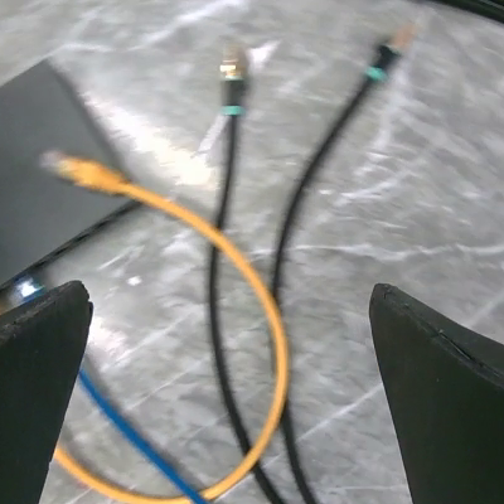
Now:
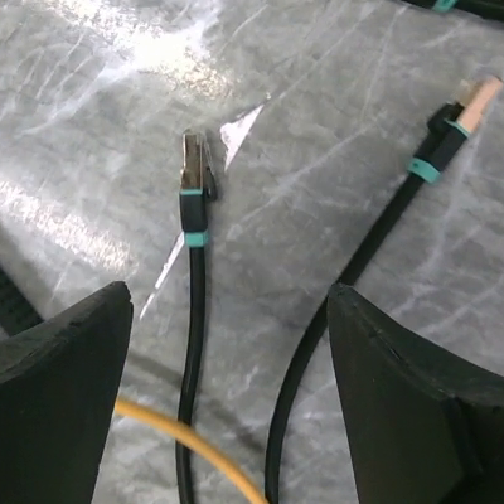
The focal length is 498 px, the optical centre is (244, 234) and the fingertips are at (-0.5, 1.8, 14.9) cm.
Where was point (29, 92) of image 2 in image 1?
[135, 26]
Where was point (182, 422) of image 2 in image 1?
[216, 231]
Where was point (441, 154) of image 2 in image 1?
[382, 62]
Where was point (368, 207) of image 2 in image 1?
[340, 102]
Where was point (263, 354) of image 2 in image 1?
[272, 199]
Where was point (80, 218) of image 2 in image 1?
[156, 103]
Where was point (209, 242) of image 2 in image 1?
[240, 117]
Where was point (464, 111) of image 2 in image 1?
[395, 39]
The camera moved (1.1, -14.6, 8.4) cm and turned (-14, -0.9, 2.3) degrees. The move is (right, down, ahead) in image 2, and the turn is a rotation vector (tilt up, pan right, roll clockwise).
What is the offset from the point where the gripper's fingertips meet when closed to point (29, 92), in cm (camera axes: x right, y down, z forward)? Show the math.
Same point in image 1: (135, 26)
Lens distortion: small
Without the rotation = (135, 26) rotated by (14, 0.9, -2.3) degrees = (116, -130)
Shift in y = -130 - 92 = -222 px
Pixels from centre = -130 - 234 = -364 px
Depth = (focal length · move down - pixels from centre · move ahead) / shift = (498 · (-14.6) - (-364) · 8.4) / (-222) = (-7270.8 - (-3057.6)) / (-222) = -4213.2 / (-222) = 19.0 cm
Right of the camera = (x - centre x) · depth / focal length = (29 - 244) · 19.0 / 498 = -8.2 cm
Down from the camera = (y - centre y) · depth / focal length = (92 - 234) · 19.0 / 498 = -5.4 cm
Offset = (right, down, depth) - fingertips = (-8.2, -5.4, 19.0) - (-0.5, 1.8, 14.9) = (-7.7, -7.2, 4.1) cm
Is that point where the fingertips would close? no
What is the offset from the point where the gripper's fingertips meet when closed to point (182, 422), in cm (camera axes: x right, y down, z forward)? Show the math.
Same point in image 1: (216, 231)
Lens distortion: small
Without the rotation = (216, 231) rotated by (14, 0.9, -2.3) degrees = (221, 108)
Shift in y = 108 - 422 = -314 px
Pixels from centre = 108 - 234 = -126 px
Depth = (focal length · move down - pixels from centre · move ahead) / shift = (498 · (-14.6) - (-126) · 8.4) / (-314) = (-7270.8 - (-1058.4)) / (-314) = -6212.4 / (-314) = 19.8 cm
Right of the camera = (x - centre x) · depth / focal length = (182 - 244) · 19.8 / 498 = -2.5 cm
Down from the camera = (y - centre y) · depth / focal length = (422 - 234) · 19.8 / 498 = 7.5 cm
Offset = (right, down, depth) - fingertips = (-2.5, 7.5, 19.8) - (-0.5, 1.8, 14.9) = (-2.0, 5.7, 4.9) cm
Is that point where the fingertips would close? no
